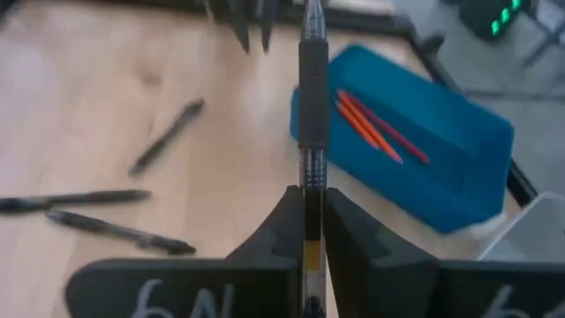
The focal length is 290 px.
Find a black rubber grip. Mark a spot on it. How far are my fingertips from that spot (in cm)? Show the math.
Where the fingertips would meet: at (309, 206), depth ≈ 10.9 cm
Black rubber grip: at (312, 47), depth ≈ 9.1 cm
Ahead = object depth - fingertip depth = 9.1 - 10.9 = -1.8 cm
Right of the fingertips ≈ 0.0 cm
Down from the fingertips ≈ -5.4 cm
Distance = sqrt(ahead^2 + right^2 + down^2) = sqrt((-1.8)^2 + 0.0^2 + (-5.4)^2) = 5.7 cm
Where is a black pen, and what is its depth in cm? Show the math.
Position in the image: (73, 220)
Edge pixels: (45, 213), (194, 253)
Size in pixels = sqrt((194 - 45)^2 + (253 - 213)^2) = 154 px
Physical size ≈ 14.3 cm
Depth = focal length * physical size / size in pixels = 290 * 14.3 / 154 = 26.9 cm
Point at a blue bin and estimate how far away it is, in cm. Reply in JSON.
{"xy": [410, 104], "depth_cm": 44.2}
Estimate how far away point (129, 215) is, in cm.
27.9
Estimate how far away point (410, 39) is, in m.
0.608
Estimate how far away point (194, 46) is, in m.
0.466
